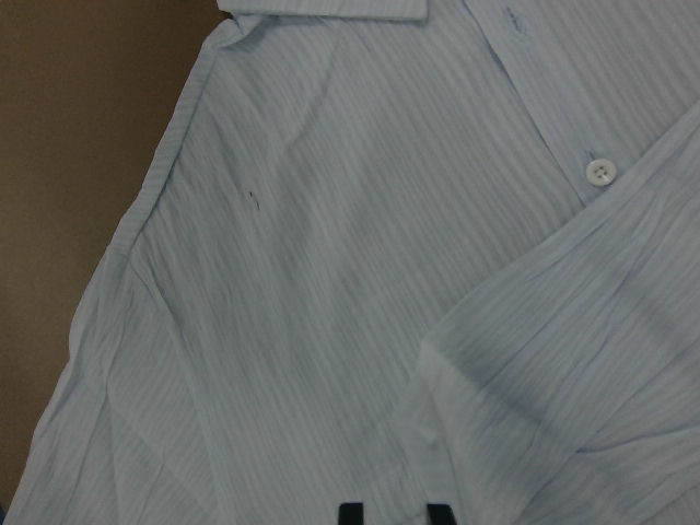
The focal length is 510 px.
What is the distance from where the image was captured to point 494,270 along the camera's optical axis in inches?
9.50

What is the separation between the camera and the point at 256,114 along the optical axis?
285 millimetres

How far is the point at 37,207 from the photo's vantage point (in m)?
0.340

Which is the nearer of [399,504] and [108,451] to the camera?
[399,504]

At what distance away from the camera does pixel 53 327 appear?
33.4 centimetres

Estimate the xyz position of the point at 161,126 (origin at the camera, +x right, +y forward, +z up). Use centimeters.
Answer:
(-11.5, 30.7, 8.2)

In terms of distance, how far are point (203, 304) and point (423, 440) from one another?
0.475 feet

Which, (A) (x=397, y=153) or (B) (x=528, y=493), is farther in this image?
(A) (x=397, y=153)

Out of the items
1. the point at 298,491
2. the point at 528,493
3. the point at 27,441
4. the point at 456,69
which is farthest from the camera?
the point at 27,441

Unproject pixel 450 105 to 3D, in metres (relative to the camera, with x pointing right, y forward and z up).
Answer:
(0.049, 0.250, 0.077)

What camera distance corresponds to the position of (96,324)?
12.65 inches

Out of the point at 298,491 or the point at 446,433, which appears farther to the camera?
the point at 298,491

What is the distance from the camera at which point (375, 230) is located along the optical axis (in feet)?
0.858

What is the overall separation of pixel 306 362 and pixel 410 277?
2.89 inches

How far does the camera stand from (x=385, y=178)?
26.0 centimetres

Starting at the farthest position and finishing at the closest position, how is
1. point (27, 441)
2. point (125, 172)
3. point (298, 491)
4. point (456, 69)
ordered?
point (27, 441), point (125, 172), point (298, 491), point (456, 69)

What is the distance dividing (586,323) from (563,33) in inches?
5.25

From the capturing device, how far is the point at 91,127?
1.066 feet

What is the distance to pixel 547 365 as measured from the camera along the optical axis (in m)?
0.230

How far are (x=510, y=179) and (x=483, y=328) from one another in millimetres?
72

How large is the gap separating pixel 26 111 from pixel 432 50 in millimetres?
278

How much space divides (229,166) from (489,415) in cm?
19.3

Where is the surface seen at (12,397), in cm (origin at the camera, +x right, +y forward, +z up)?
(-23.2, 34.5, -9.4)
